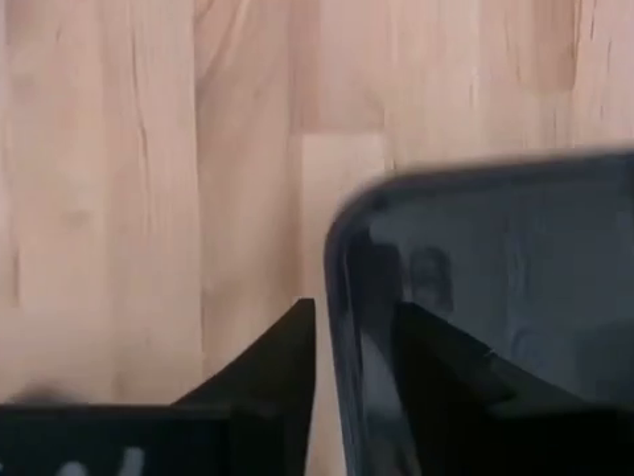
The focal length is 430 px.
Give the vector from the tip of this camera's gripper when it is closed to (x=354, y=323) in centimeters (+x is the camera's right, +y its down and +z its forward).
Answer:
(0.7, 2.1, 9.6)

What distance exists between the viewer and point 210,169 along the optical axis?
20.3 centimetres

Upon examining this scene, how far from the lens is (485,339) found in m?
0.206

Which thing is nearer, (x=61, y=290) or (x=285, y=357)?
(x=285, y=357)

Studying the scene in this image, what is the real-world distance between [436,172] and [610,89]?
0.093 m

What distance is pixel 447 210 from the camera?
0.203 m

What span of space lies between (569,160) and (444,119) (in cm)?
6.4

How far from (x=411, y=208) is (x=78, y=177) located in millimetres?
159

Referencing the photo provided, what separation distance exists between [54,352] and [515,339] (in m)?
0.223

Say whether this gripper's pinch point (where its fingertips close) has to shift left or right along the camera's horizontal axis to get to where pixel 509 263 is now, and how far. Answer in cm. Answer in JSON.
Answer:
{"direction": "right", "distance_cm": 8.2}

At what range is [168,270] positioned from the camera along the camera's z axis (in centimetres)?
20.4

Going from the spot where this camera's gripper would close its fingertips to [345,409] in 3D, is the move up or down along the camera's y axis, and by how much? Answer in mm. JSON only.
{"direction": "down", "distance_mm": 63}

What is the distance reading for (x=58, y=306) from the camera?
204 mm

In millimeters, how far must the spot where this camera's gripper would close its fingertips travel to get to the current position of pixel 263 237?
104

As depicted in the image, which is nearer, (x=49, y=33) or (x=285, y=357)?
(x=285, y=357)

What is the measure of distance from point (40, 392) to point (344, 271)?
0.520 feet

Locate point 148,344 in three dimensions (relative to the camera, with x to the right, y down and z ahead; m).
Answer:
(-0.081, 0.051, 0.205)

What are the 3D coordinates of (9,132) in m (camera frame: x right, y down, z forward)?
(-0.145, -0.050, 0.201)

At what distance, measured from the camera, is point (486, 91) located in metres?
0.203

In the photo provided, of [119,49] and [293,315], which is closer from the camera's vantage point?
[293,315]

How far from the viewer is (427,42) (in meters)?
0.202

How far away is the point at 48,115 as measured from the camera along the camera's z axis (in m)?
0.201

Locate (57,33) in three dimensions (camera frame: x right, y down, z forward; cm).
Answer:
(-12.2, -9.6, 20.0)

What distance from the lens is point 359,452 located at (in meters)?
0.206

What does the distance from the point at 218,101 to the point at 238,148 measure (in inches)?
0.95
